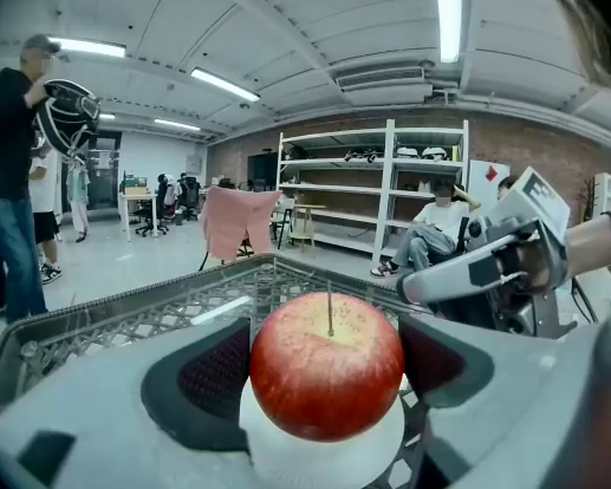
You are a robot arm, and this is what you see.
Find the depth of the surface at (272, 154). [m]

3.56m

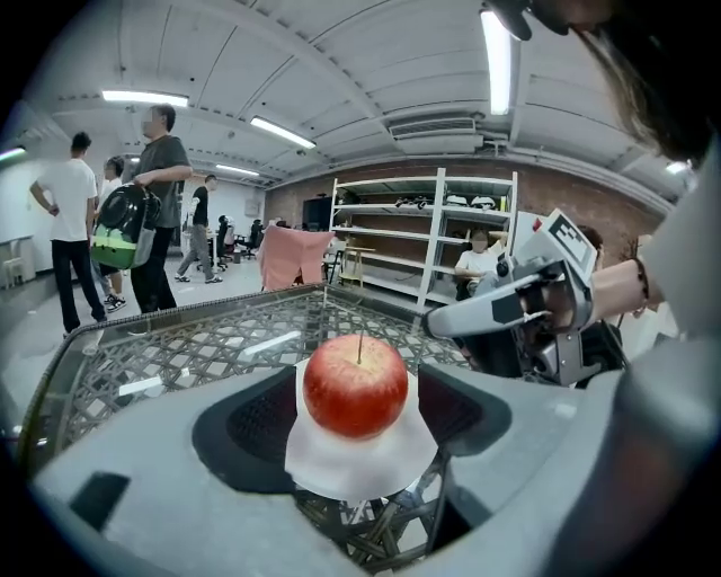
Find the depth of the surface at (432, 247). [m]

2.27m

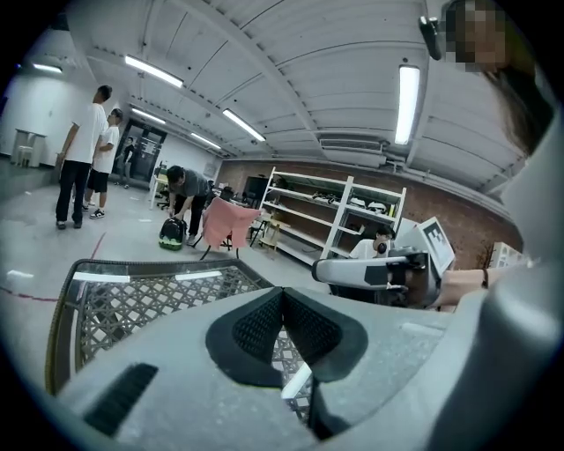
Find the depth of the surface at (261, 145). [m]

3.97m

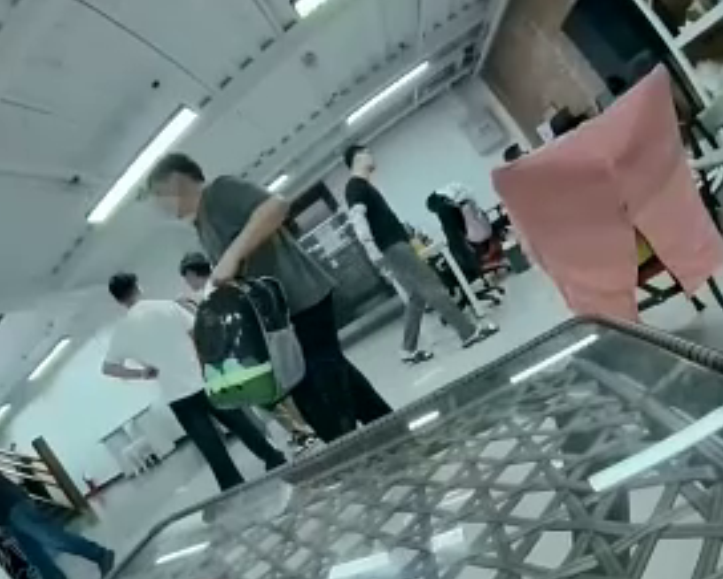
Find the depth of the surface at (301, 487). [m]

0.40m

